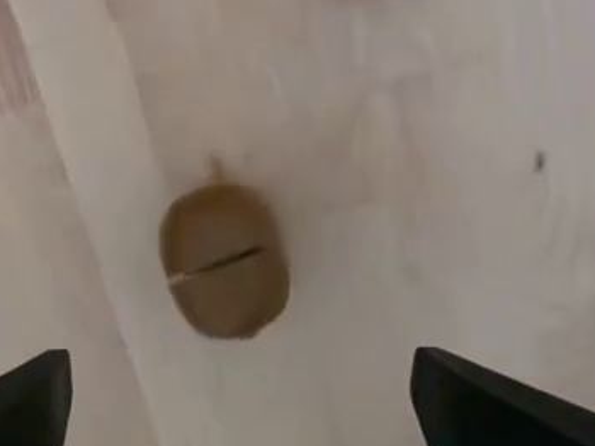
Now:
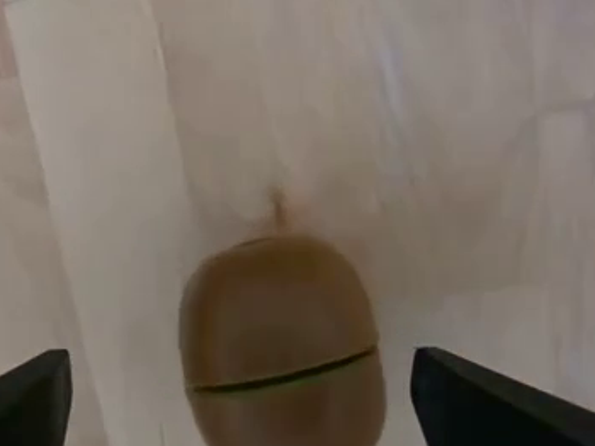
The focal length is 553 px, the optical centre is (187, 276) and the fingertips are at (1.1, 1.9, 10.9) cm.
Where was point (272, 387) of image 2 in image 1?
[218, 269]
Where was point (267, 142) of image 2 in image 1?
[205, 126]
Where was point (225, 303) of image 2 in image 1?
[186, 226]
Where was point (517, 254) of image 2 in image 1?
[364, 184]
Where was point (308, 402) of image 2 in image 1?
[238, 277]
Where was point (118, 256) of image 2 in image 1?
[117, 210]
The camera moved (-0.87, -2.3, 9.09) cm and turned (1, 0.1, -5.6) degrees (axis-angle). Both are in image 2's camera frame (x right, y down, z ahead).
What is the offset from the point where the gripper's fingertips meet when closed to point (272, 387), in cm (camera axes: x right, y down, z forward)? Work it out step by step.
Same point in image 1: (218, 269)
Lens distortion: small
With the camera's turn undone = (218, 269) rotated by (-1, -0.1, 5.6) degrees = (217, 282)
Parallax in y = 282 - 387 = -105 px
Pixels from centre = 282 - 276 = 6 px
Depth = (focal length · move down - pixels from centre · move ahead) / parallax = (553 · (-2.3) - 6 · 9.09) / (-105) = (-1271.9 - 54.54) / (-105) = -1326.44 / (-105) = 12.6 cm
Right of the camera = (x - centre x) · depth / focal length = (272 - 187) · 12.6 / 553 = 1.9 cm
Down from the camera = (y - centre y) · depth / focal length = (387 - 276) · 12.6 / 553 = 2.5 cm
From the fingertips = (right, down, depth) - fingertips = (1.9, 2.5, 12.6) - (1.1, 1.9, 10.9) = (0.8, 0.6, 1.7) cm
If I closed now, would that point be between the fingertips? maybe
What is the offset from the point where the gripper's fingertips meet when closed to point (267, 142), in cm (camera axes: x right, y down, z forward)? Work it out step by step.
Same point in image 1: (205, 126)
Lens distortion: small
With the camera's turn undone = (205, 126) rotated by (-1, -0.1, 5.6) degrees = (218, 139)
Parallax in x = 218 - 267 = -49 px
Pixels from centre = 218 - 187 = 31 px
Depth = (focal length · move right - pixels from centre · move ahead) / parallax = (553 · (-0.87) - 31 · 9.09) / (-49) = (-481.11 - 281.79) / (-49) = -762.9 / (-49) = 15.6 cm
Right of the camera = (x - centre x) · depth / focal length = (267 - 187) · 15.6 / 553 = 2.3 cm
Down from the camera = (y - centre y) · depth / focal length = (142 - 276) · 15.6 / 553 = -3.8 cm
From the fingertips = (right, down, depth) - fingertips = (2.3, -3.8, 15.6) - (1.1, 1.9, 10.9) = (1.2, -5.7, 4.7) cm
If I closed now, would that point be between the fingertips? no
